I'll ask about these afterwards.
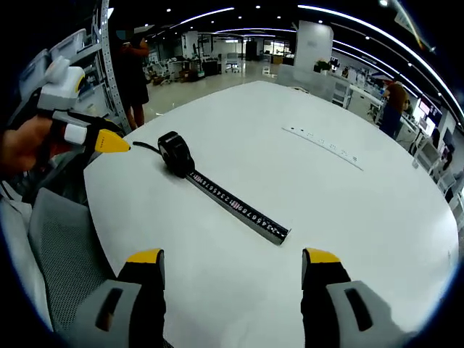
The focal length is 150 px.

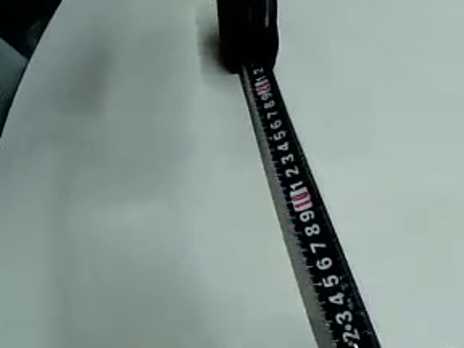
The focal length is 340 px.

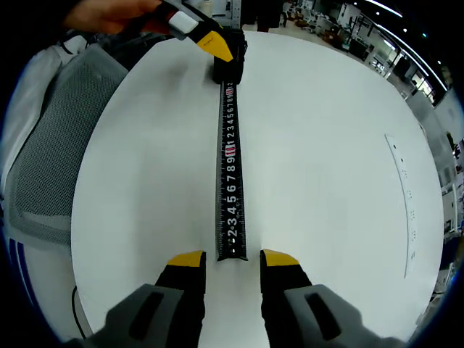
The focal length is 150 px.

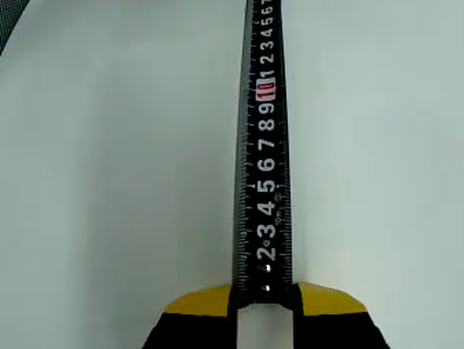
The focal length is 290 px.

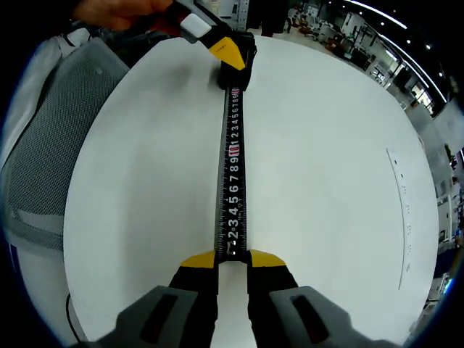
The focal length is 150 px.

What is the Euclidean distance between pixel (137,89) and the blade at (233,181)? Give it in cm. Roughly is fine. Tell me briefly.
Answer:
Looks like 25 centimetres.
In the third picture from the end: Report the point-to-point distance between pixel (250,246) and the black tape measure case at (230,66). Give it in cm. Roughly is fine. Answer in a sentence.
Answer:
It comes to 23 centimetres.
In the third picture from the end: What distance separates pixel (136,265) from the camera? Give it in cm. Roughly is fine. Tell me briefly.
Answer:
Close to 12 centimetres.
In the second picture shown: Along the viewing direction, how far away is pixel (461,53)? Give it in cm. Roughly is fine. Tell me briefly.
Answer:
Depth: 27 centimetres.
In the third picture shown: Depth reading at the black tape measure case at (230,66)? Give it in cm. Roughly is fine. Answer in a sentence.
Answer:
The black tape measure case at (230,66) sits about 18 centimetres away.
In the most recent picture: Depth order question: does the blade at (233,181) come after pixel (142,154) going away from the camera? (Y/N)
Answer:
N
